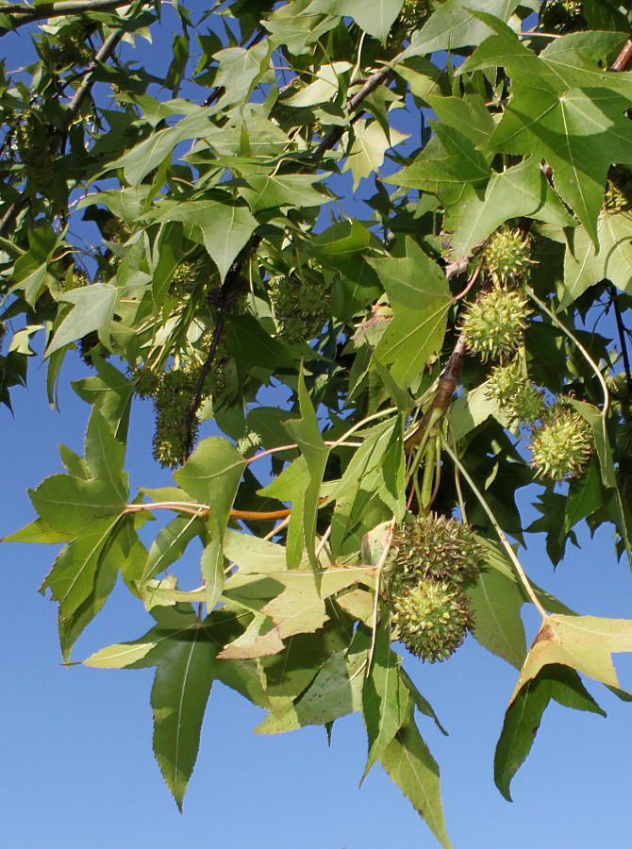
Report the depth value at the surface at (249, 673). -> 54.5 cm
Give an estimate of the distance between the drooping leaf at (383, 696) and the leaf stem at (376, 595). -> 3.8 cm
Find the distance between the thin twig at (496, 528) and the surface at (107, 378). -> 23.3 cm
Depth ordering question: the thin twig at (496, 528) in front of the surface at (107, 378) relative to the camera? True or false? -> True
